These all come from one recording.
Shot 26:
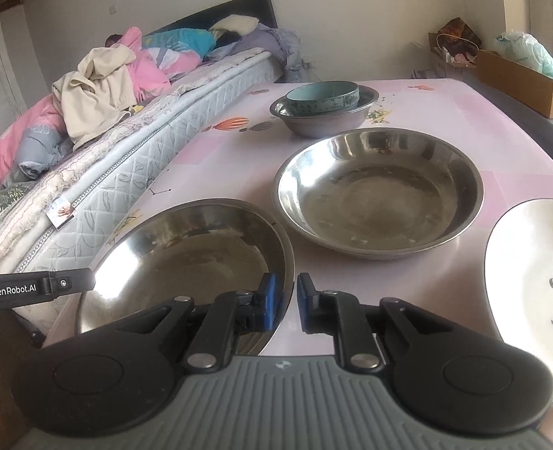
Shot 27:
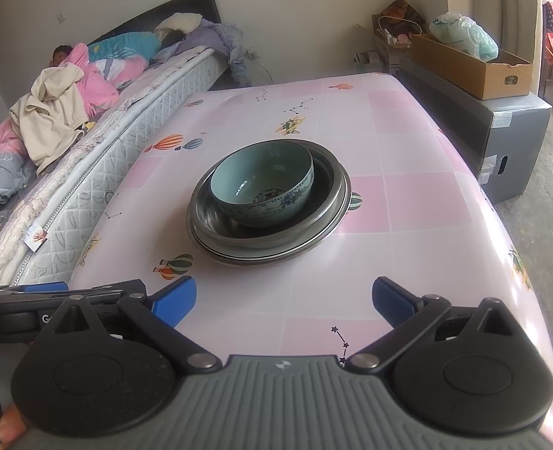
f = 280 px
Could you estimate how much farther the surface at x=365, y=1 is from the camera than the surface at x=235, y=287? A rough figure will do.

About 40 inches.

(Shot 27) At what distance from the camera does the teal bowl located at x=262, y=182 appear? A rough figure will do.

About 13 inches.

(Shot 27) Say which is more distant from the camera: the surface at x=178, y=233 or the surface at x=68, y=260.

The surface at x=68, y=260.

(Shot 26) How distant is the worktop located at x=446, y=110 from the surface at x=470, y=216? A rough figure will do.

About 13 inches.

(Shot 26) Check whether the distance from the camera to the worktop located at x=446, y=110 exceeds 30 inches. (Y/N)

N.

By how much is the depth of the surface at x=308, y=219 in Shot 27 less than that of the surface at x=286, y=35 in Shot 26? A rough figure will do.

46 inches.

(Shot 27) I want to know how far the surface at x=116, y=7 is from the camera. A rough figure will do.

About 55 inches.

